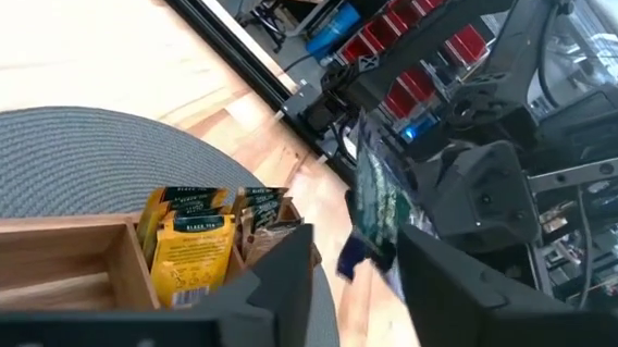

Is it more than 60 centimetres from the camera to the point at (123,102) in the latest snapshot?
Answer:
Nope
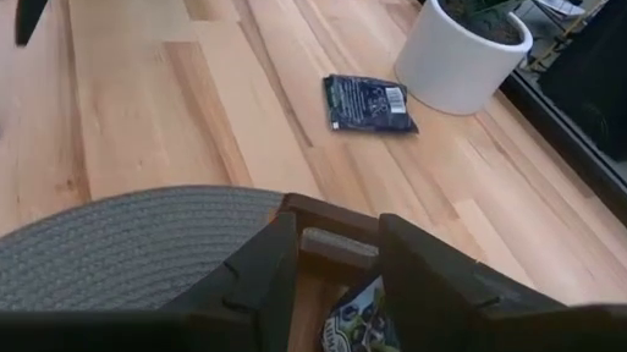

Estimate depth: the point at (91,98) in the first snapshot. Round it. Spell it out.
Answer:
Thirty-five centimetres
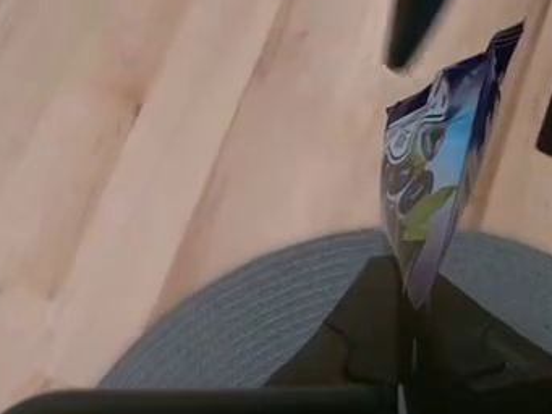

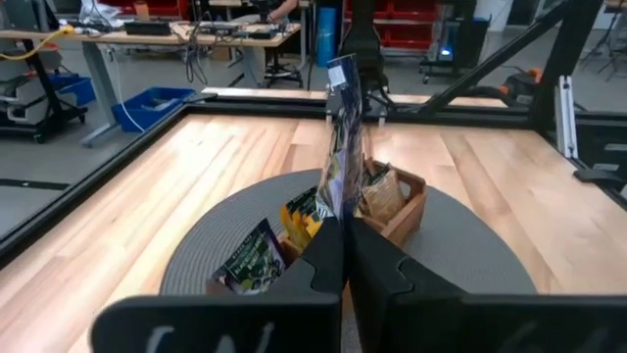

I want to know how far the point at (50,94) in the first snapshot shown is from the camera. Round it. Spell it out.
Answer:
Thirty-two centimetres
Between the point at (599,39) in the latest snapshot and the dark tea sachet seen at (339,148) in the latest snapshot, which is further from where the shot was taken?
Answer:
The point at (599,39) in the latest snapshot
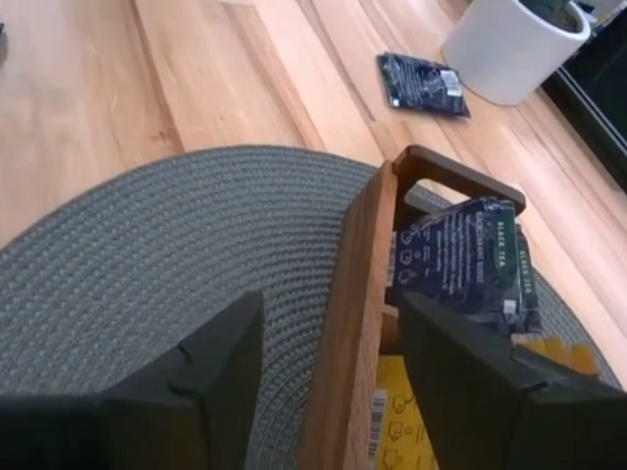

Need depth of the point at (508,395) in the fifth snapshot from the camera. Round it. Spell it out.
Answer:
Six centimetres
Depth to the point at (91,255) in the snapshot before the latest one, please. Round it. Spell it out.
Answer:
Thirty-four centimetres
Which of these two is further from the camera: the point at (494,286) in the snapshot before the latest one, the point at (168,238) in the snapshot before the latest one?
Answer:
The point at (168,238) in the snapshot before the latest one
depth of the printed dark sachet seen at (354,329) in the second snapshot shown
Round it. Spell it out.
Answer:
Seventeen centimetres
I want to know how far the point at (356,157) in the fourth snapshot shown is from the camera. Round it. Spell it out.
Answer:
Eleven centimetres
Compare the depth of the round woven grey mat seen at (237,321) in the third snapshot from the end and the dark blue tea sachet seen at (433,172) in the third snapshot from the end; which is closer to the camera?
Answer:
The dark blue tea sachet
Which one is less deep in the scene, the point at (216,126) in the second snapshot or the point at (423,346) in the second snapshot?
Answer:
The point at (423,346) in the second snapshot
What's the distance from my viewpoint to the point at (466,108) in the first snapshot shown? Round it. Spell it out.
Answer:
Thirty-two centimetres
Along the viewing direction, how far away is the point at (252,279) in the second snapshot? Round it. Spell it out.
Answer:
Seven centimetres
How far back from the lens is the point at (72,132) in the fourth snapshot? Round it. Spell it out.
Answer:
Two hundred fifty-eight centimetres
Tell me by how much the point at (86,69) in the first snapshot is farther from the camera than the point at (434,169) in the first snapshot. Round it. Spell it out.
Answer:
Fifteen centimetres
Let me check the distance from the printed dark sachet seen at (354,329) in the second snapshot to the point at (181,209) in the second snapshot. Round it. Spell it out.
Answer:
Twelve centimetres
